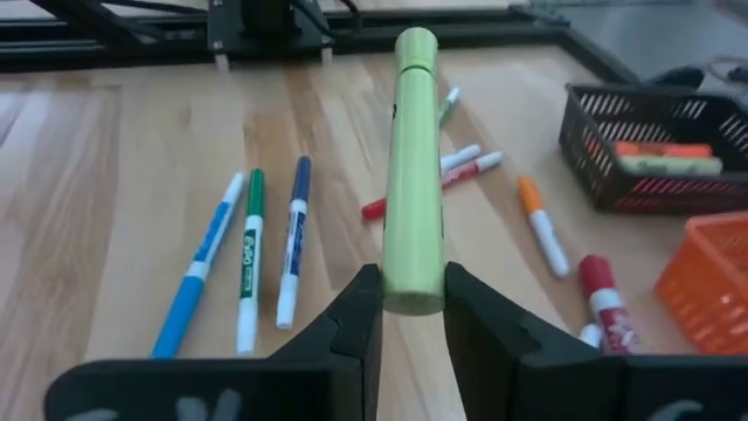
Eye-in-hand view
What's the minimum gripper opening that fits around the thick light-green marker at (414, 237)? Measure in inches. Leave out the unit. 0.6
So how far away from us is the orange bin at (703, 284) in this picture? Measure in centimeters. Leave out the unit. 20.8
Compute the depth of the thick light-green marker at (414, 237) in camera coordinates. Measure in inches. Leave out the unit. 4.0
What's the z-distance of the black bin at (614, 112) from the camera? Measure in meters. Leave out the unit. 0.329
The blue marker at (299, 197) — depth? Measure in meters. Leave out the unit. 0.264
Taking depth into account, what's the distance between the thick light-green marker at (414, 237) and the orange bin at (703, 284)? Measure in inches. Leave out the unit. 8.0
